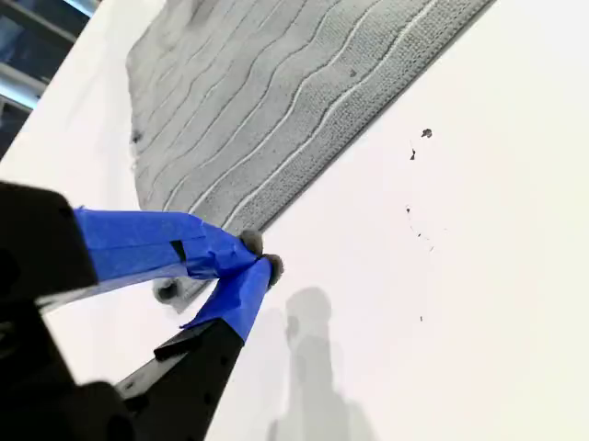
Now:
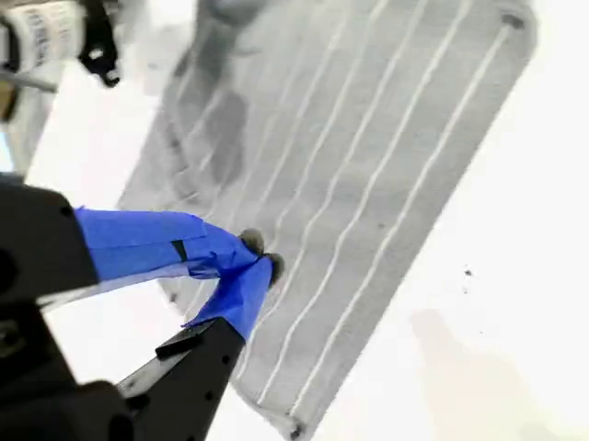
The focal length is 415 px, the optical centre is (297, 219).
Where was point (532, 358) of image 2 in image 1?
[454, 241]
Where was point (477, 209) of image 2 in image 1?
[470, 44]
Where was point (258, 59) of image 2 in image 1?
out of view
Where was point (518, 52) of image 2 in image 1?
out of view
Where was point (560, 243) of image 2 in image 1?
[561, 90]
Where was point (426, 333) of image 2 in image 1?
[344, 195]
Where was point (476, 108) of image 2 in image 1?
out of view
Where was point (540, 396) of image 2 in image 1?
[443, 292]
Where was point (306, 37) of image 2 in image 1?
out of view
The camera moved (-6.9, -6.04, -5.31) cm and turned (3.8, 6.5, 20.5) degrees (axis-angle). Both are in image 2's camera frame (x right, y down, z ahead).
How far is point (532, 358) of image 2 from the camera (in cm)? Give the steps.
Same point in image 1: (454, 241)
Lens distortion: small
Without the rotation = (454, 241) rotated by (-3.8, -6.5, -20.5) degrees = (406, 220)
Shift in y = 220 - 358 = -138 px
Pixels from centre = 220 - 219 = 1 px
Depth = (focal length * move down - pixels from centre * move ahead) / shift = (415 * (-6.04) - 1 * (-5.31)) / (-138) = (-2506.6 - (-5.31)) / (-138) = -2501.29 / (-138) = 18.1 cm
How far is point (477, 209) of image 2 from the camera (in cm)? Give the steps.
Same point in image 1: (470, 44)
Lens distortion: small
Without the rotation = (470, 44) rotated by (-3.8, -6.5, -20.5) degrees = (352, 42)
Shift in y = 42 - 209 = -167 px
Pixels from centre = 42 - 219 = -177 px
Depth = (focal length * move down - pixels from centre * move ahead) / shift = (415 * (-6.04) - (-177) * (-5.31)) / (-167) = (-2506.6 - 939.87) / (-167) = -3446.47 / (-167) = 20.6 cm
